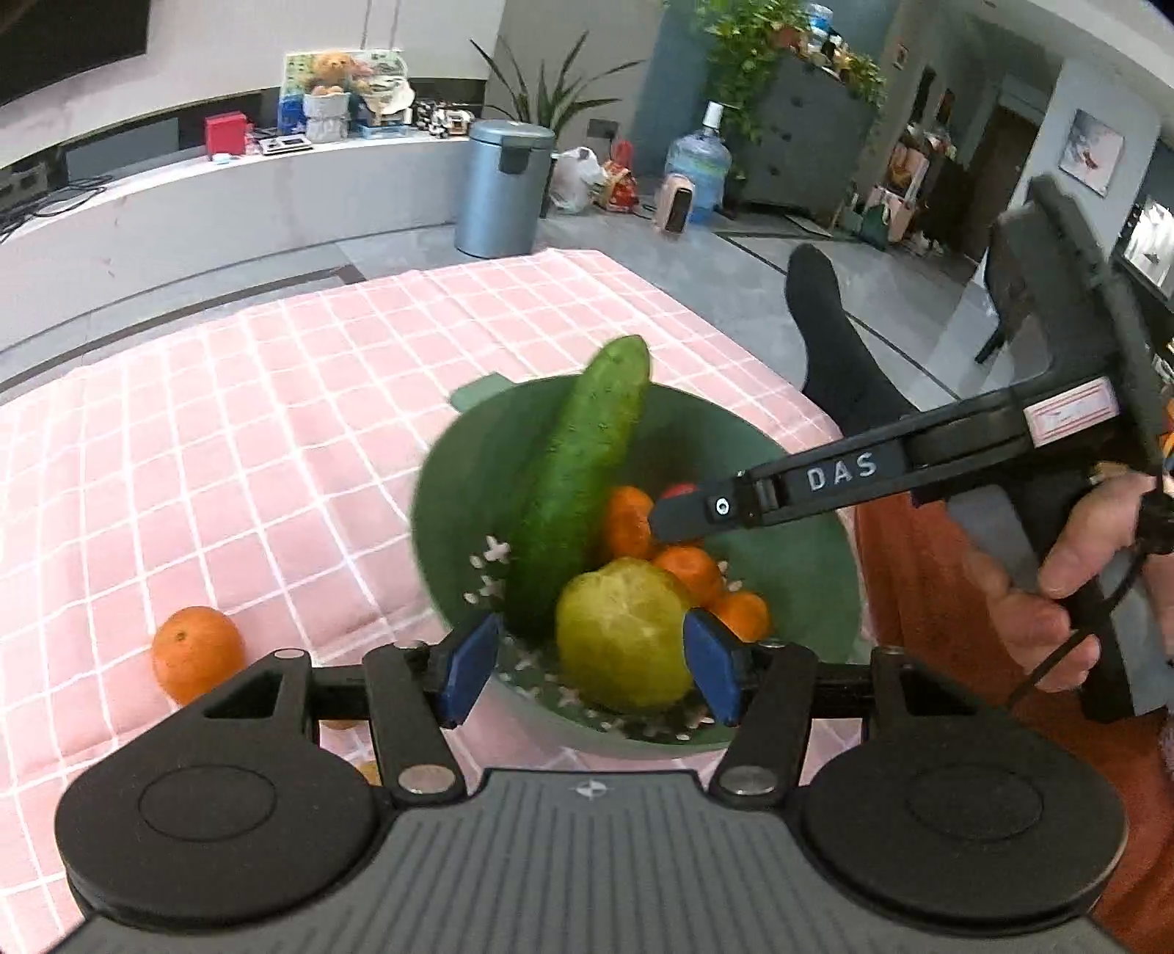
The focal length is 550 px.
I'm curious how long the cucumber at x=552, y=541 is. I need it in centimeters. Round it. 15cm
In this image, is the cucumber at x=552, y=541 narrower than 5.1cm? Yes
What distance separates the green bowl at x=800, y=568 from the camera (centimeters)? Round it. 26cm
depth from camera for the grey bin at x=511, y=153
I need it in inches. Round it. 49in
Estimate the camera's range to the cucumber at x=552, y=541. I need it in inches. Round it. 9in
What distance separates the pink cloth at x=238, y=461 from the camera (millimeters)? 288mm
